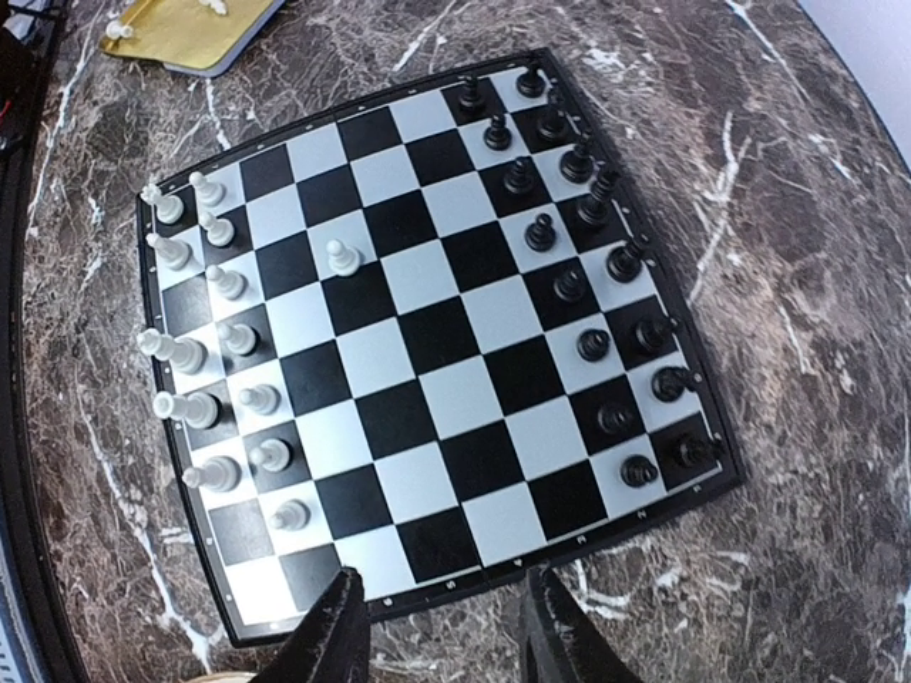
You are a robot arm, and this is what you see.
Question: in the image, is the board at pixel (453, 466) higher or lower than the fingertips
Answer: higher

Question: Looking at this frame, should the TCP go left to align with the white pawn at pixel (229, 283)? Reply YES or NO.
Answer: YES

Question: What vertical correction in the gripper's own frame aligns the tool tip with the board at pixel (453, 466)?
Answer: down: 2.3 inches

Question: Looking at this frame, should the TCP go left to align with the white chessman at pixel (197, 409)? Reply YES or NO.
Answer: YES

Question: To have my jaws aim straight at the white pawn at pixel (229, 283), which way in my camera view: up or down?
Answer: up

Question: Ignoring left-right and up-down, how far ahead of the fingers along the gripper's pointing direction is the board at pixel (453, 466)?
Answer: 4.5 inches

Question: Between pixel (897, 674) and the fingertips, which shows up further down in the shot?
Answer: pixel (897, 674)

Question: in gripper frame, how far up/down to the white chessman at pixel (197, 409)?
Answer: down: 1.5 inches

